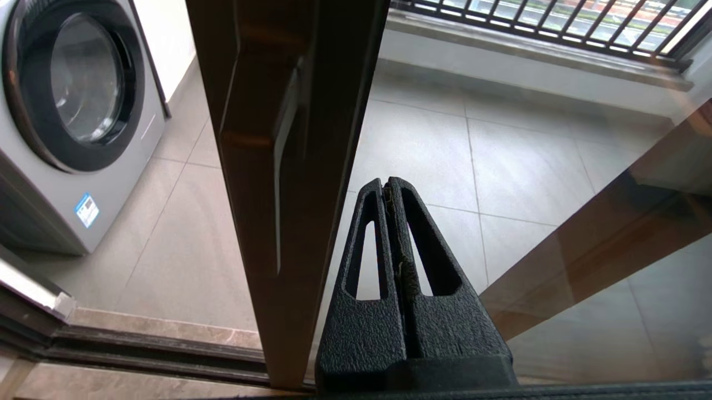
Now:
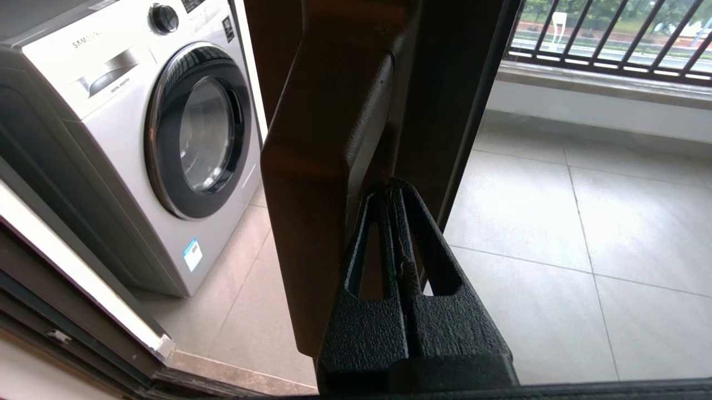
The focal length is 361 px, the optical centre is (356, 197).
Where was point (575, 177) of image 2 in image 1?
[471, 128]
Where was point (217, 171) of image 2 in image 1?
[107, 121]
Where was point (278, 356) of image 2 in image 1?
[190, 304]
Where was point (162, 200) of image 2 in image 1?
[39, 153]
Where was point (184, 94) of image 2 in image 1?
[50, 32]
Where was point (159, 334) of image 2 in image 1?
[55, 293]
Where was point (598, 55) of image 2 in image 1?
[494, 13]
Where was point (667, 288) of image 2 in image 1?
[534, 222]
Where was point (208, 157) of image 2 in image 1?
[96, 106]
